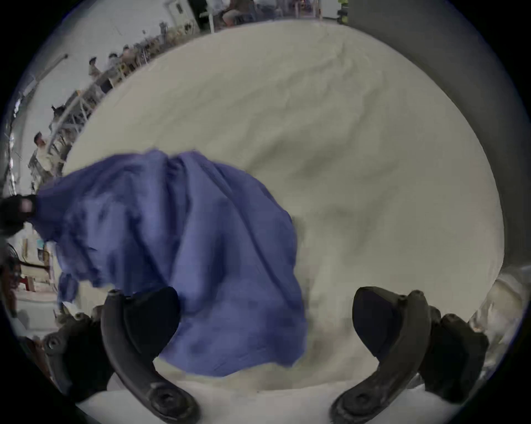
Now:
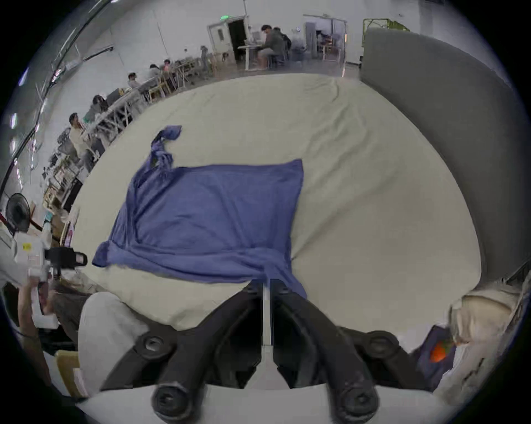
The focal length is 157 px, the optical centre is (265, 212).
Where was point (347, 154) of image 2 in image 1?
[372, 96]
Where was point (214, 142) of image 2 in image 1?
[158, 107]
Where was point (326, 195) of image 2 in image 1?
[362, 167]
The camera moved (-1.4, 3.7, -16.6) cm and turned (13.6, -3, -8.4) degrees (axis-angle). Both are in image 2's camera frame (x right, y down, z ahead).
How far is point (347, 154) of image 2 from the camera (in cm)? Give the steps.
In image 1: (372, 96)
Lens distortion: too large to triangulate
Estimated depth: about 35.6 cm
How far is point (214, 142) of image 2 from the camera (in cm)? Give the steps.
In image 1: (158, 107)
Lens distortion: too large to triangulate
Estimated depth: about 44.2 cm
